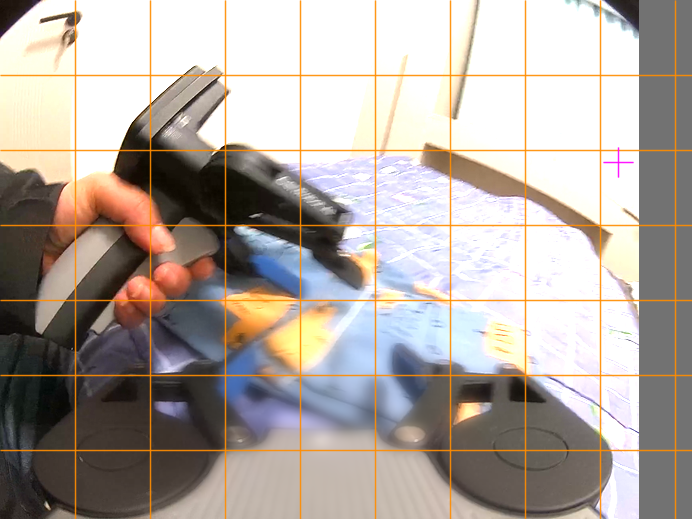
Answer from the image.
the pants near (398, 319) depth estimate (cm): 23.2
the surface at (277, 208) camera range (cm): 15.8
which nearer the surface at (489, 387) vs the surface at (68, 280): surface at (489, 387)
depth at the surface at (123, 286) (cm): 13.0
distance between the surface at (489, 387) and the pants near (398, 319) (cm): 15.4
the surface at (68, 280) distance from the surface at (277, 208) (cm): 11.9
